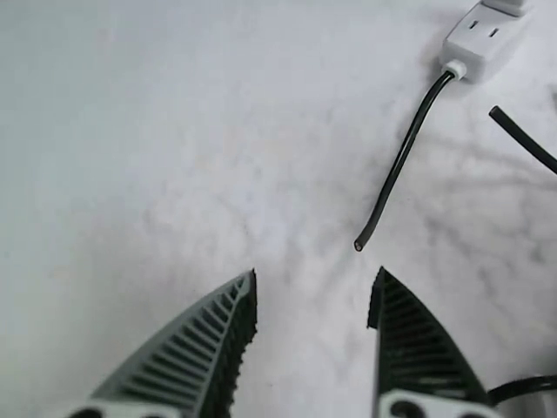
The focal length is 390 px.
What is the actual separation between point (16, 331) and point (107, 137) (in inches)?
4.29

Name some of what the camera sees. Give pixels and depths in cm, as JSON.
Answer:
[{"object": "white socket block", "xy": [483, 35], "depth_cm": 19.3}]

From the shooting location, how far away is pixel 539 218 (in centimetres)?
16.8

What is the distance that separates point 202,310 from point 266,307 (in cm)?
7.5

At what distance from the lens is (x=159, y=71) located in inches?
9.34

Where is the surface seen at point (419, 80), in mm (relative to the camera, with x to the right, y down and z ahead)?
(76, -63, 202)

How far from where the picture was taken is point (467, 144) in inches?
7.27

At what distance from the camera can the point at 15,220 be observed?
0.215 meters

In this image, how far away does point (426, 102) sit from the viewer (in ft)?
0.628

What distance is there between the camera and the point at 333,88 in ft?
0.688

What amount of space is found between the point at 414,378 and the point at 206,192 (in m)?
0.140

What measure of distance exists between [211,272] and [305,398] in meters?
0.067

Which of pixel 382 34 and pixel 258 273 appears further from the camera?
pixel 382 34

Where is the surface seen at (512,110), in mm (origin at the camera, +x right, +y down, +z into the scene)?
(114, -44, 187)

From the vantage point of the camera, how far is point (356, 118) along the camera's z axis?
201mm

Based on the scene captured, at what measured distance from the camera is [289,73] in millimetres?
219

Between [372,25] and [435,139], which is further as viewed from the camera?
[372,25]

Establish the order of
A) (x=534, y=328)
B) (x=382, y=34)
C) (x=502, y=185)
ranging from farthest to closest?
(x=382, y=34)
(x=502, y=185)
(x=534, y=328)
